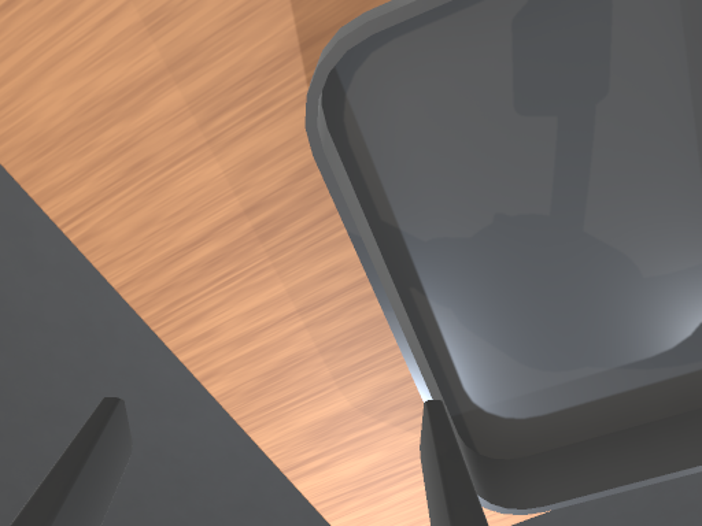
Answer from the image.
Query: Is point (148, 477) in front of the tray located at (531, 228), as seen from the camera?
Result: Nope
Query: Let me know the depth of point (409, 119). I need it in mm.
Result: Approximately 290 mm.
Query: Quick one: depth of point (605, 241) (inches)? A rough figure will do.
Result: Its depth is about 13 in.
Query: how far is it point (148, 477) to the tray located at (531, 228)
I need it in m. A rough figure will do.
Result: approx 1.27 m
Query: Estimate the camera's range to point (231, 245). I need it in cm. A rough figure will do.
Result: Depth: 33 cm.
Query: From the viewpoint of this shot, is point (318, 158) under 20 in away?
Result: Yep
